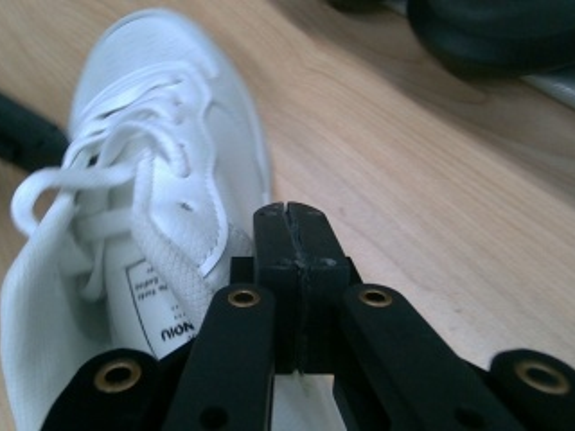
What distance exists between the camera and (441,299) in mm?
169

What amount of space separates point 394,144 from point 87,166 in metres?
0.147

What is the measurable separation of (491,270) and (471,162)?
53 mm

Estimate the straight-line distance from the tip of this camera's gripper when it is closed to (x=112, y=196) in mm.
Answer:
74

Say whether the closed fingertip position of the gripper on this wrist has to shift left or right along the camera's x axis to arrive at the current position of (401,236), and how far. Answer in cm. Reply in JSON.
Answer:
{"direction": "right", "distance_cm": 5.3}

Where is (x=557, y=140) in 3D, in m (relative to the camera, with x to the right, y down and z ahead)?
(0.124, -0.035, 0.191)

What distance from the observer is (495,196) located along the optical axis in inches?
7.25

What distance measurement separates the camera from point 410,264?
0.177 metres

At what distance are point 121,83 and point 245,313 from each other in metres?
0.149

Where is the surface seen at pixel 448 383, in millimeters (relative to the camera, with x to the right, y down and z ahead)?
(21, 22, 54)

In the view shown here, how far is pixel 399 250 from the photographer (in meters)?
0.181

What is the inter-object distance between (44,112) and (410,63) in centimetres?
24.6

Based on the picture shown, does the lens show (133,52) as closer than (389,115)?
Yes

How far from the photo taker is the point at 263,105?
0.231 meters

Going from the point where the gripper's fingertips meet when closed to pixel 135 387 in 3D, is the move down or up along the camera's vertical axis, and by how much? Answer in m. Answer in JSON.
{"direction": "down", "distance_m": 0.017}

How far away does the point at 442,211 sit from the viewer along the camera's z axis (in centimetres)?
18.6

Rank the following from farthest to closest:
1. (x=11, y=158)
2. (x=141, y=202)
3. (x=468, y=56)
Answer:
(x=468, y=56)
(x=11, y=158)
(x=141, y=202)

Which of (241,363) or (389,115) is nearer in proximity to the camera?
(241,363)

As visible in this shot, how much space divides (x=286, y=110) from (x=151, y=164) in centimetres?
10.4

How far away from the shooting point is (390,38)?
0.235 m

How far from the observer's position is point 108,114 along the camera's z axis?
0.165 meters

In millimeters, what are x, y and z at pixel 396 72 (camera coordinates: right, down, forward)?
(60, -80, 224)

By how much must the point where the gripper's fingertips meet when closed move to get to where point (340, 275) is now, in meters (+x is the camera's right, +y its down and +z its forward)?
(0.011, 0.006, -0.033)

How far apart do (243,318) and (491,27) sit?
0.589 feet

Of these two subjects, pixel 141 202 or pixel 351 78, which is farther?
pixel 351 78

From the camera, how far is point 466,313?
165 mm

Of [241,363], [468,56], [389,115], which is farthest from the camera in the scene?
[389,115]
